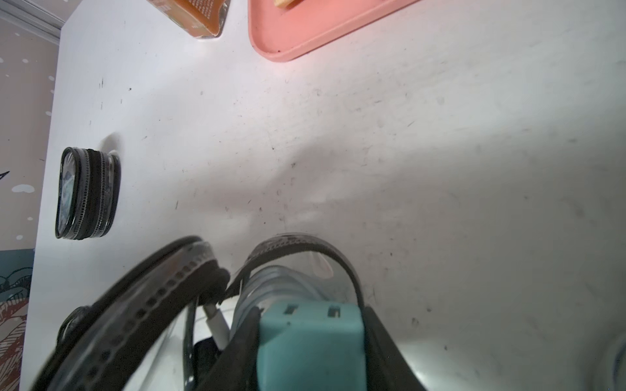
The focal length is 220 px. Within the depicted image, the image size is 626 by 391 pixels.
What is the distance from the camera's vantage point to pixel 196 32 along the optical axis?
21.2 centimetres

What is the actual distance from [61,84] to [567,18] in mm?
713

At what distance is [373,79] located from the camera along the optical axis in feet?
0.443

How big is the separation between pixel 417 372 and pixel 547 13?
0.557 feet

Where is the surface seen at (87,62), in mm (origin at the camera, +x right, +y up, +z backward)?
(-390, 212, -381)

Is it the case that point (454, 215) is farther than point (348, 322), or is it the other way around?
point (454, 215)

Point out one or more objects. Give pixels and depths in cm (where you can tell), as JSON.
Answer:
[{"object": "small teal cube plug charger", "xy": [304, 348], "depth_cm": 7.8}, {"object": "coiled white cable", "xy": [277, 282]}]

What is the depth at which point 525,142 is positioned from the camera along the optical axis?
0.326 ft

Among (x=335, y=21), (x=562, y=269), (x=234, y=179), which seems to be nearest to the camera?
(x=562, y=269)

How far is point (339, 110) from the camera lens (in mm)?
144

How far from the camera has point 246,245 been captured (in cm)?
16.9

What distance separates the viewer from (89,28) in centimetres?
39.7

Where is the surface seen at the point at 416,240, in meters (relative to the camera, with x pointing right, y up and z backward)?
(0.056, -0.023, -0.116)

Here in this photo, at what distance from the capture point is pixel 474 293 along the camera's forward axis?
0.337 ft

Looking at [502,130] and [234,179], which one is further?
[234,179]

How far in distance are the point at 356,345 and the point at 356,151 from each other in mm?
95

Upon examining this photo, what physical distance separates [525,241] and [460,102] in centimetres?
6.8

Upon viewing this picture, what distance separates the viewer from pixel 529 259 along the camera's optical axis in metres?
0.095
